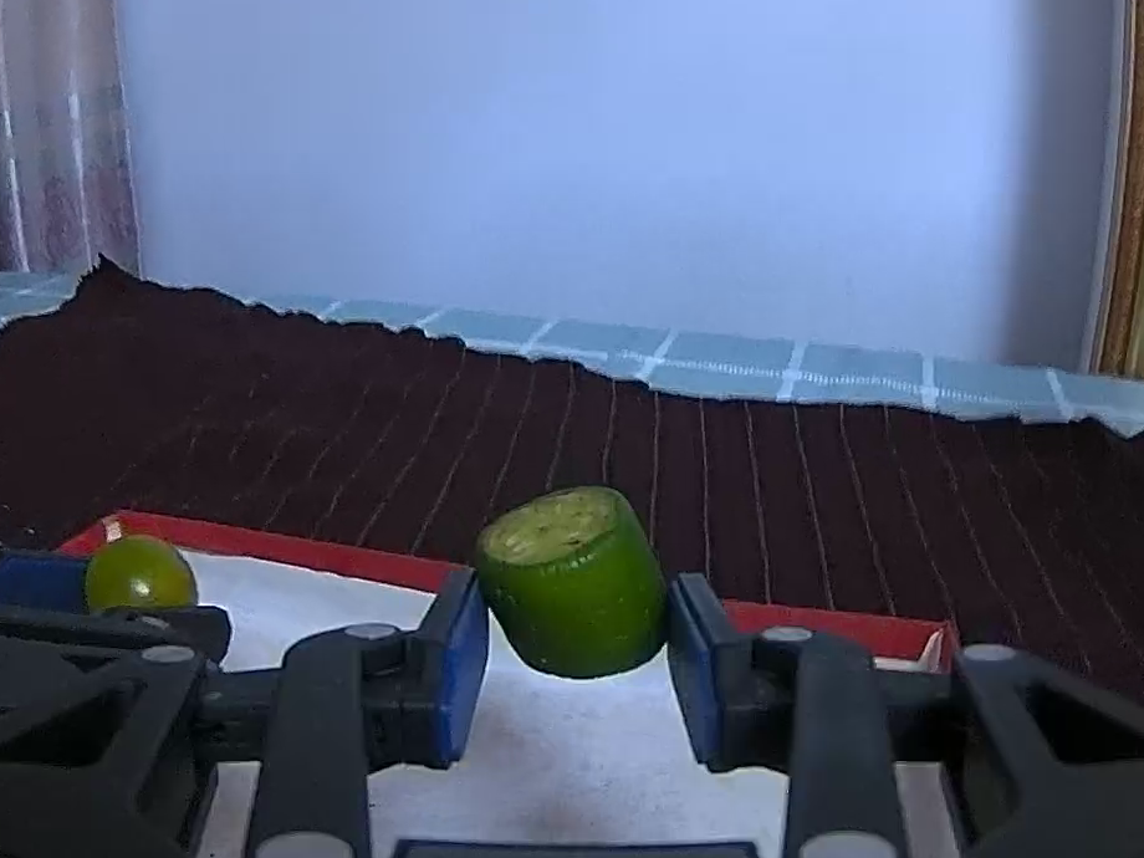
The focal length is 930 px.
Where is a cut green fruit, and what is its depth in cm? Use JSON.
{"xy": [573, 597], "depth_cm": 13.6}
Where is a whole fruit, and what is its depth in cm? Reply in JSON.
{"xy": [139, 575], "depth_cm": 22.1}
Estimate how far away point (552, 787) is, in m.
0.256
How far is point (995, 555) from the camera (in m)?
0.372
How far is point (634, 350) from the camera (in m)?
0.626
